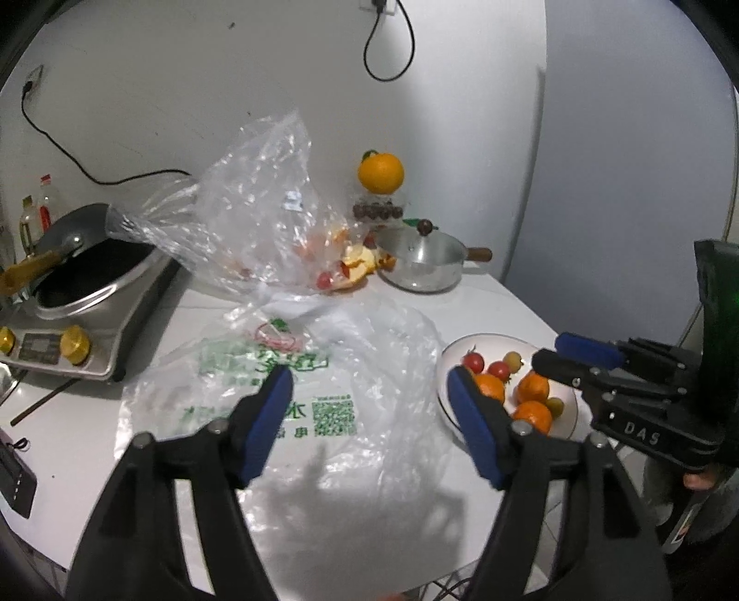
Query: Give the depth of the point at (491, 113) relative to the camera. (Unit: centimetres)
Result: 63.0 centimetres
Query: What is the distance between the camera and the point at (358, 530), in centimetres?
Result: 16.5 centimetres
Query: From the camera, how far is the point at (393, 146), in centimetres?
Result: 62.2 centimetres
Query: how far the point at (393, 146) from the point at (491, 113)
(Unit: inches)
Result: 13.2 inches
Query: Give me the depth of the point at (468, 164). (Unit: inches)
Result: 27.6 inches
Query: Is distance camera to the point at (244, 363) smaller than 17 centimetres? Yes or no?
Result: No
